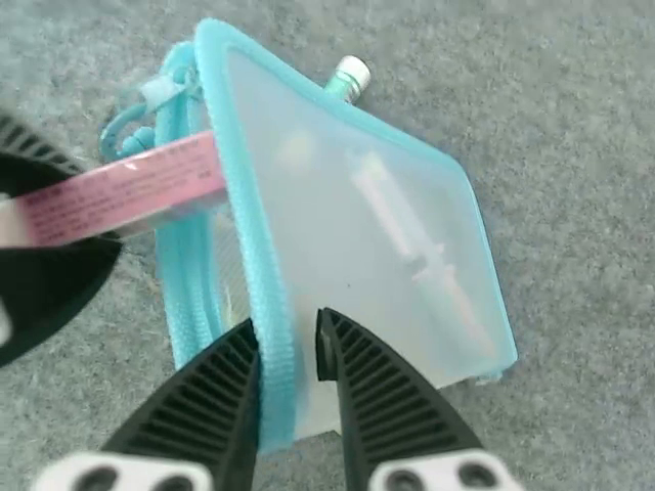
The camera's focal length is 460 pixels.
What distance is there between the spot at pixel <418, 264> and the pouch located at <388, 236>? Tell me briefly. Best guess: 25 millimetres.
What depth would a depth sensor at the camera report for the spot at pixel <292, 34>? Tell me briefly. It's roughly 287 millimetres from the lens.
Which is nearest the camera out of the spot at pixel <480, 330> and the pouch located at <388, 236>? Tell me briefly. The pouch located at <388, 236>.
How far away does the spot at pixel <175, 233> sit from the point where this was shot? Tell me briefly. About 134 millimetres from the camera.
Let me know whether the spot at pixel <418, 264> is farther from the camera than 550 millimetres. No
What distance is there between the spot at pixel <95, 46> and the spot at pixel <438, 15>? Tell me briefly. roughly 215 millimetres
Could you work out the distance between the spot at pixel <298, 455> and the spot at pixel <480, 330>? Tell me briefly. Somewhere around 117 millimetres.
